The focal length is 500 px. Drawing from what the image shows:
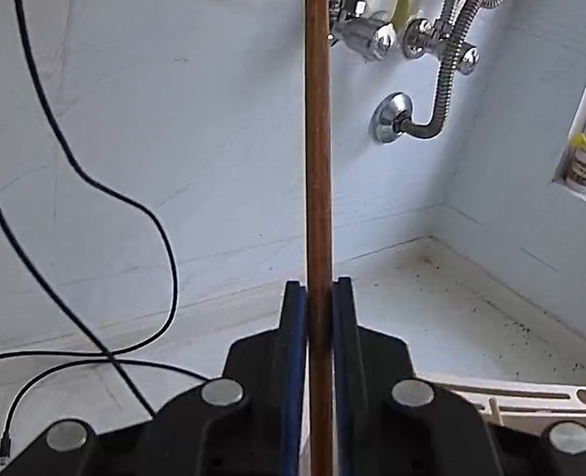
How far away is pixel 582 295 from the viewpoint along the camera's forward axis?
24.93 inches

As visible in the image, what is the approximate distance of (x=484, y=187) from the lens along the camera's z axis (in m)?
0.726

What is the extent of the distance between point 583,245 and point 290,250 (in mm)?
412

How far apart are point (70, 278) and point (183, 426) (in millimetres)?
376

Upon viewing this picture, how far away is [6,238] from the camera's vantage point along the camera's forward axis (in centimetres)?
34.7

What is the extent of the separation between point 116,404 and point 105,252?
0.143m

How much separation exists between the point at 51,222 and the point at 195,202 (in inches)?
5.40

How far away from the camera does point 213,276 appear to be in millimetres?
527

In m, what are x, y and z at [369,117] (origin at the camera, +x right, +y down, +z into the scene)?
(0.087, -0.135, 0.549)

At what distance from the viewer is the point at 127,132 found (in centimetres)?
37.0

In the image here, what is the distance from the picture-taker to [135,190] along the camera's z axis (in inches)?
15.95

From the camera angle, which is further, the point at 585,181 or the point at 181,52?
the point at 585,181

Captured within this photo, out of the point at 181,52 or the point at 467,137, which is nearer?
the point at 181,52

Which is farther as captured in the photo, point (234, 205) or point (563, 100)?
point (563, 100)

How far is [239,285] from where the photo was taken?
0.561 m

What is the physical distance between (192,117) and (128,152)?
0.201 feet

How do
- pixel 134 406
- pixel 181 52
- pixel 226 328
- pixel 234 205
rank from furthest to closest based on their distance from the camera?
pixel 226 328, pixel 234 205, pixel 134 406, pixel 181 52

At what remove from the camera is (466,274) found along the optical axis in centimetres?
76.4

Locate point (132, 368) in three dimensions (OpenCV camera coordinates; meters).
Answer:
(-0.161, 0.133, 0.473)

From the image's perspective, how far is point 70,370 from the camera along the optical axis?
44.3cm

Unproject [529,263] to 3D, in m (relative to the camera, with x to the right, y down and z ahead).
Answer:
(0.352, 0.046, 0.690)

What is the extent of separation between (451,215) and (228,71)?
503mm

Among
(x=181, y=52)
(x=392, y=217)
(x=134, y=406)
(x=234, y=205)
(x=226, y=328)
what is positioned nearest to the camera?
(x=181, y=52)
